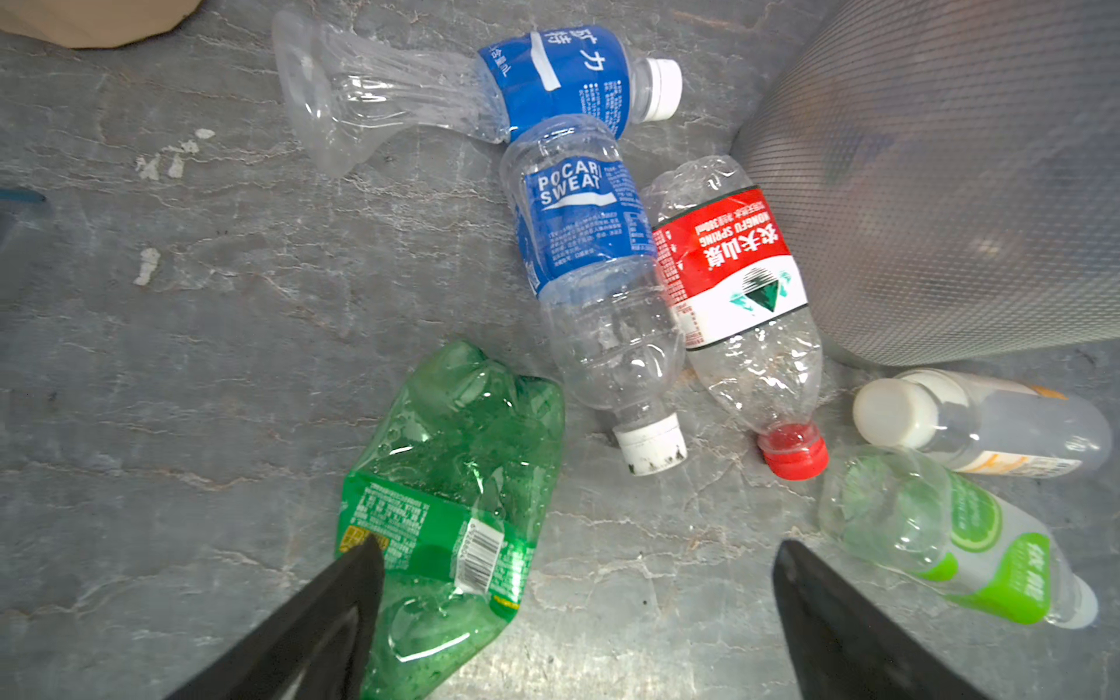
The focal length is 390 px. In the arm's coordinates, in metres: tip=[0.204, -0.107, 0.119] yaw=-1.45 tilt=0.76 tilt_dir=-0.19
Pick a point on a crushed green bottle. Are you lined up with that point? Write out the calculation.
Crushed green bottle: at (461, 486)
Spot straight below the gripper: (509, 518)
Gap right in the image ≈ -0.021 m
Gap up in the image ≈ 0.013 m
Image right, in the arm's axes = (cos(yaw), sin(yaw)) = (cos(-1.45), sin(-1.45)) = (0.121, -0.993)
Image up, in the arm's axes = (-sin(yaw), cos(yaw)) = (0.993, 0.121)
Move = gap right * image right + gap up * image up = -0.021 * (0.121, -0.993) + 0.013 * (0.993, 0.121) = (0.010, 0.022) m
Goal = tip + move = (0.204, -0.107) + (0.010, 0.022) = (0.214, -0.085) m
Length of the move = sqrt(0.010^2 + 0.022^2) = 0.024 m
Lined up (within 0.02 m)? 0.024 >= 0.02, so no
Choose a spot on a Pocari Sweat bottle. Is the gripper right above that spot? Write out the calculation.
Pocari Sweat bottle: at (582, 224)
Spot straight below the gripper: (509, 518)
Gap right in the image ≈ 0.023 m
Gap up in the image ≈ 0.118 m
Image right, in the arm's axes = (cos(yaw), sin(yaw)) = (cos(-1.45), sin(-1.45)) = (0.121, -0.993)
Image up, in the arm's axes = (-sin(yaw), cos(yaw)) = (0.993, 0.121)
Move = gap right * image right + gap up * image up = 0.023 * (0.121, -0.993) + 0.118 * (0.993, 0.121) = (0.120, -0.009) m
Goal = tip + move = (0.204, -0.107) + (0.120, -0.009) = (0.324, -0.116) m
Length of the move = sqrt(0.120^2 + (-0.009)^2) = 0.120 m
Lined up (within 0.02 m)? 0.120 >= 0.02, so no
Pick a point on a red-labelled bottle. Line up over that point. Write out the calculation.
Red-labelled bottle: at (728, 261)
Spot straight below the gripper: (509, 518)
Gap right in the image ≈ 0.105 m
Gap up in the image ≈ 0.115 m
Image right, in the arm's axes = (cos(yaw), sin(yaw)) = (cos(-1.45), sin(-1.45)) = (0.121, -0.993)
Image up, in the arm's axes = (-sin(yaw), cos(yaw)) = (0.993, 0.121)
Move = gap right * image right + gap up * image up = 0.105 * (0.121, -0.993) + 0.115 * (0.993, 0.121) = (0.127, -0.090) m
Goal = tip + move = (0.204, -0.107) + (0.127, -0.090) = (0.331, -0.197) m
Length of the move = sqrt(0.127^2 + (-0.090)^2) = 0.156 m
Already lined up (within 0.02 m)? 0.156 >= 0.02, so no
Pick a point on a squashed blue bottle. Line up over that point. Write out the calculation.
Squashed blue bottle: at (545, 78)
Spot straight below the gripper: (509, 518)
Gap right in the image ≈ 0.006 m
Gap up in the image ≈ 0.191 m
Image right, in the arm's axes = (cos(yaw), sin(yaw)) = (cos(-1.45), sin(-1.45)) = (0.121, -0.993)
Image up, in the arm's axes = (-sin(yaw), cos(yaw)) = (0.993, 0.121)
Move = gap right * image right + gap up * image up = 0.006 * (0.121, -0.993) + 0.191 * (0.993, 0.121) = (0.190, 0.017) m
Goal = tip + move = (0.204, -0.107) + (0.190, 0.017) = (0.394, -0.090) m
Length of the move = sqrt(0.190^2 + 0.017^2) = 0.191 m
Already lined up (within 0.02 m)? 0.191 >= 0.02, so no
